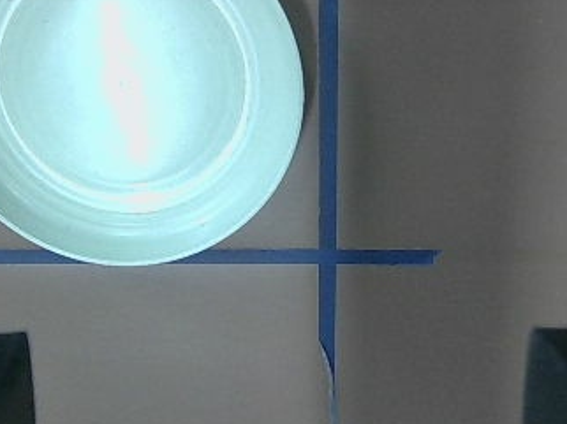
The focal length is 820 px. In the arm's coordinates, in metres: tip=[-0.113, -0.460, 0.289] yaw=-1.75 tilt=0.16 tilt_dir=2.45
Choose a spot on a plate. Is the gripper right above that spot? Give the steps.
Plate: at (117, 71)
Spot straight below the gripper: (293, 44)
Offset right in the picture ≈ -0.093 m
Offset up in the picture ≈ -0.018 m
Picture right, in the arm's axes = (cos(yaw), sin(yaw)) = (cos(-1.75), sin(-1.75)) = (-0.178, -0.984)
Picture up, in the arm's axes = (-sin(yaw), cos(yaw)) = (0.984, -0.178)
Move = offset right × picture right + offset up × picture up = -0.093 × (-0.178, -0.984) + (-0.018) × (0.984, -0.178) = (-0.001, 0.095) m
Target = tip + move = (-0.113, -0.460) + (-0.001, 0.095) = (-0.114, -0.365) m
Distance to move = √((-0.001)² + 0.095²) = 0.095 m
Lined up (within 0.02 m)? 0.095 ≥ 0.02, so no
